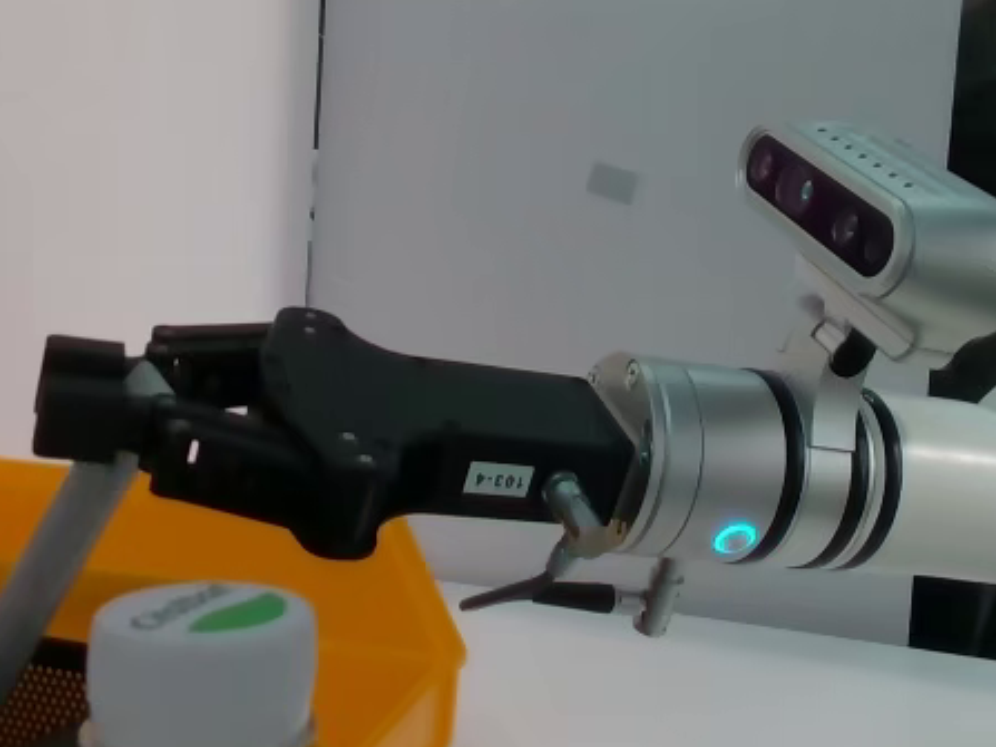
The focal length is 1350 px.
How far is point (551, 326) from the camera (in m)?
0.877
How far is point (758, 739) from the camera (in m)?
0.641
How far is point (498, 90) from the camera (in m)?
0.876
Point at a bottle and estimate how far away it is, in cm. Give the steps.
Location: (201, 670)
Opposite edges: (90, 715), (308, 715)
Apparent span = 308 - 90 = 218 px
Real span ≈ 3.0 cm
Depth = focal length * real span / apparent span = 1350 * 3.0 / 218 = 18.6 cm
